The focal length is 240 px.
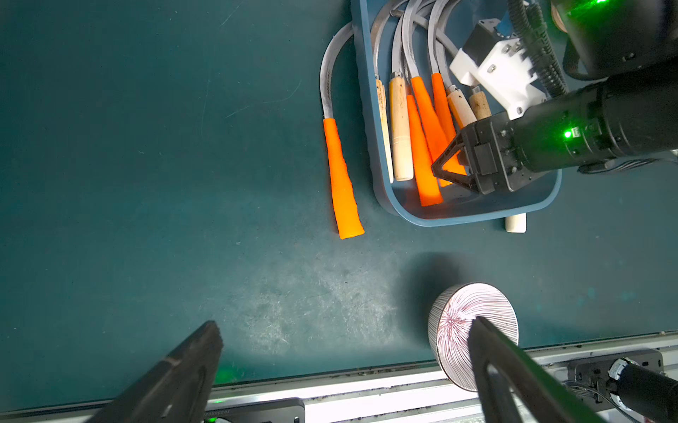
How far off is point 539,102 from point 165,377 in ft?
0.991

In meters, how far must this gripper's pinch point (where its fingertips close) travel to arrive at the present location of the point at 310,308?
0.207

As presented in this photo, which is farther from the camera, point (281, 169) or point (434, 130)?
point (434, 130)

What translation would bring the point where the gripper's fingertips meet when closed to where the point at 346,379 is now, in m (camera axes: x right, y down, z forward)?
(0.013, 0.149, 0.196)

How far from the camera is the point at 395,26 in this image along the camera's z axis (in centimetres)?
34.1

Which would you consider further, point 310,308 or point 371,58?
point 310,308

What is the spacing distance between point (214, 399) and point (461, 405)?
12.33 inches

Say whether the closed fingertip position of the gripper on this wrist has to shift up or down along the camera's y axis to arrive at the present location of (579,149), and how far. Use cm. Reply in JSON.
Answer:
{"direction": "up", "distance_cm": 8.9}

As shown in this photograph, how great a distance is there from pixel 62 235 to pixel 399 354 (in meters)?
0.397

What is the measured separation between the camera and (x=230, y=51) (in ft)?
0.951

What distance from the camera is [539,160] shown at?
198mm

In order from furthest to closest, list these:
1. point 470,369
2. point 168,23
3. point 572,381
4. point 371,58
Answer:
1. point 572,381
2. point 168,23
3. point 371,58
4. point 470,369

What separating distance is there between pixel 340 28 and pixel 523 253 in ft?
1.345

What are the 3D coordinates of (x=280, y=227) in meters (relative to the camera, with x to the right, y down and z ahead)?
(-0.067, 0.023, 0.288)

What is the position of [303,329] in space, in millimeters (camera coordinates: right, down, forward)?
(-39, 139, 285)

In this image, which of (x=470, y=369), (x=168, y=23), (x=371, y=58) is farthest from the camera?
(x=168, y=23)

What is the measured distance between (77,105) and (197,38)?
0.144m

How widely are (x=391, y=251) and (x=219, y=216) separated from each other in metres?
0.217

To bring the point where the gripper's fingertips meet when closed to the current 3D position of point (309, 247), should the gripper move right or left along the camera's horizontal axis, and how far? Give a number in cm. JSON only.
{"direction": "left", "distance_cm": 3.3}

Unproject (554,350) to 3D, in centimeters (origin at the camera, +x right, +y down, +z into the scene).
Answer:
(33.2, 20.6, 36.0)

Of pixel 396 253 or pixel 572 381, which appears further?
pixel 572 381

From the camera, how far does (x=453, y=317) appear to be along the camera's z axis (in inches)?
12.43

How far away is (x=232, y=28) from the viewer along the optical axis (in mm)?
293

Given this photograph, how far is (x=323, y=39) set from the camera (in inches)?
12.49

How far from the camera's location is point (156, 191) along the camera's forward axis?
0.262 metres

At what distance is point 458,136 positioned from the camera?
0.241 m

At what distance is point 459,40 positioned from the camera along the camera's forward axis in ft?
1.188
